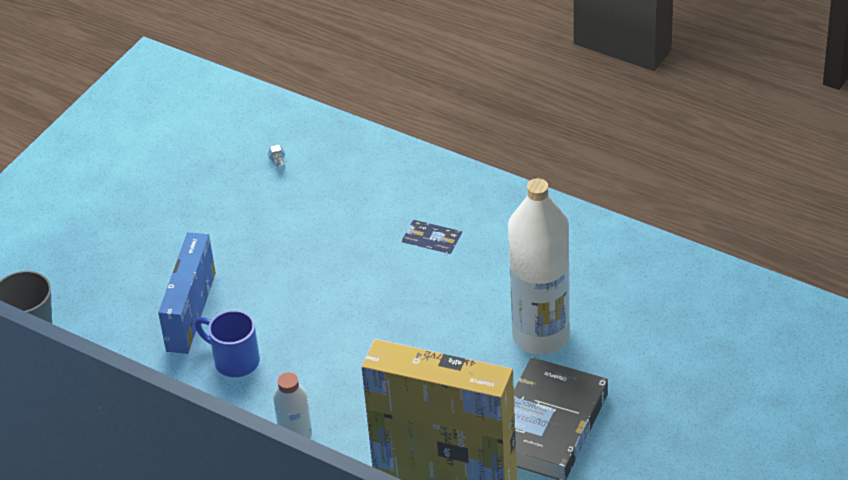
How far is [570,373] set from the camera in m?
3.262

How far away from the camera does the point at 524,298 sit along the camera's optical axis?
3.261 m

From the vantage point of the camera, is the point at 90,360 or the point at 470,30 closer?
the point at 90,360

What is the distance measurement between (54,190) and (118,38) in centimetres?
132.3

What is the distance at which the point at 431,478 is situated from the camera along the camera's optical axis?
308.2 cm

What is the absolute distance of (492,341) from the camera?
3.363 m

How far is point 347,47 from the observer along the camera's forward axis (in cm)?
485.9

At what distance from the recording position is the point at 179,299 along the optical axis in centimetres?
333.8

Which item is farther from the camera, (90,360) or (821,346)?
(821,346)

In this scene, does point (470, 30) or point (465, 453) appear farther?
point (470, 30)

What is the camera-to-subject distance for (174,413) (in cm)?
267.8

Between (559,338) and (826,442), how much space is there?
16.79 inches

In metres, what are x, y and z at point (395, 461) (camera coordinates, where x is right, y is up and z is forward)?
(-0.040, -0.309, 3.082)

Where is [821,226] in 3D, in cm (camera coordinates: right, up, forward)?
(79.0, 2.7, 439.0)

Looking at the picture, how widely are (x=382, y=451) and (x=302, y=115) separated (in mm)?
858

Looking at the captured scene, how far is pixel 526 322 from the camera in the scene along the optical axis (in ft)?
10.816

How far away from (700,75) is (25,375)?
2265 mm
